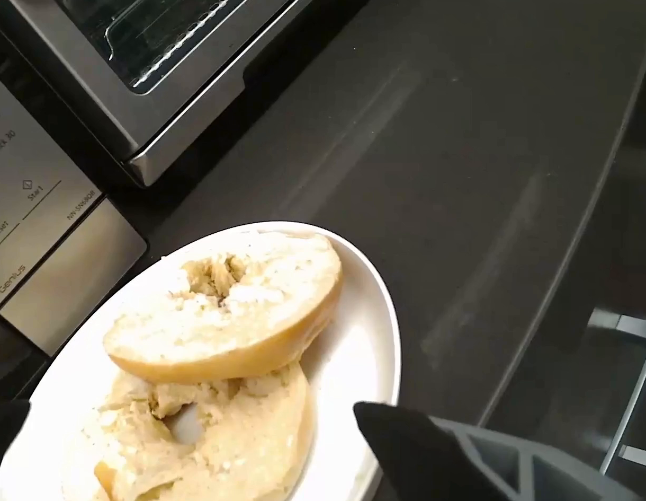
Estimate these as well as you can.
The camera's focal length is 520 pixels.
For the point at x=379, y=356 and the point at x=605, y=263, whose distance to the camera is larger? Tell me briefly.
The point at x=605, y=263 is deeper.

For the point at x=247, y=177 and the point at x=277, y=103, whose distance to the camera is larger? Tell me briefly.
The point at x=277, y=103 is deeper.

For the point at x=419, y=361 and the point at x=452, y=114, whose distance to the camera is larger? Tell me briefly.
The point at x=452, y=114 is deeper.

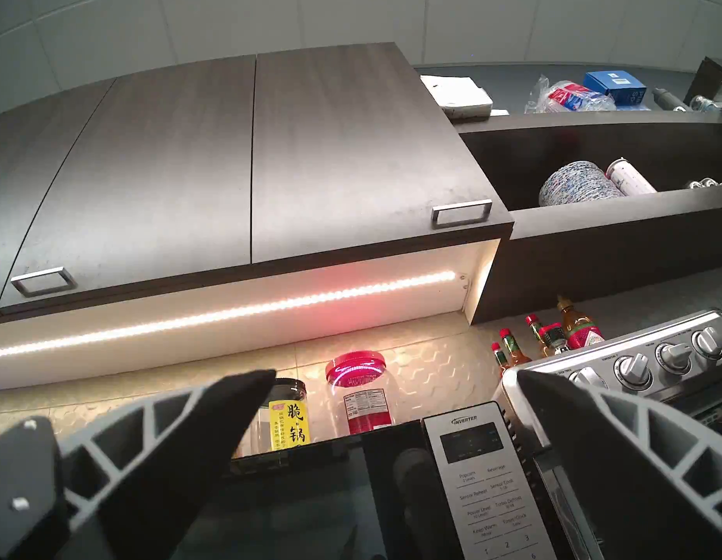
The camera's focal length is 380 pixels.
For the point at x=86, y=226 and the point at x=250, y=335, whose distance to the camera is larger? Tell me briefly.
The point at x=250, y=335 is deeper.

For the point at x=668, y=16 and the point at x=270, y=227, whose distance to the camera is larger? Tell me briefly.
The point at x=668, y=16 is deeper.

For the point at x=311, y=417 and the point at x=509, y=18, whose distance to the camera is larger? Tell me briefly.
The point at x=509, y=18 is deeper.

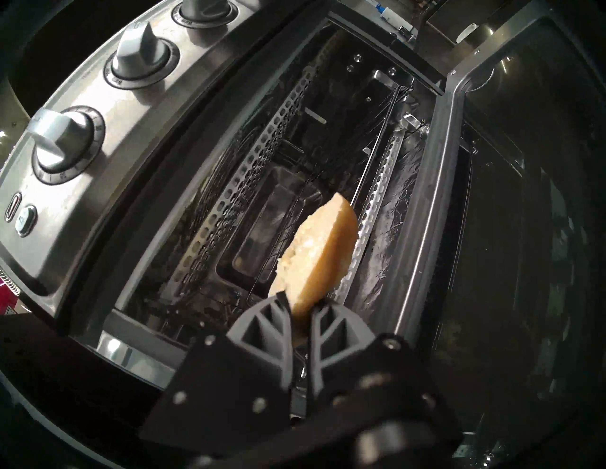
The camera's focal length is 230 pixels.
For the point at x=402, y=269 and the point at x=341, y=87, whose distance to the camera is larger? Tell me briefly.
The point at x=341, y=87 is deeper.

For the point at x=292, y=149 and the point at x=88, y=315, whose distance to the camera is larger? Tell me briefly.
The point at x=292, y=149 is deeper.

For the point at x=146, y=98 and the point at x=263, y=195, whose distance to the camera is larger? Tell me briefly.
The point at x=263, y=195 is deeper.

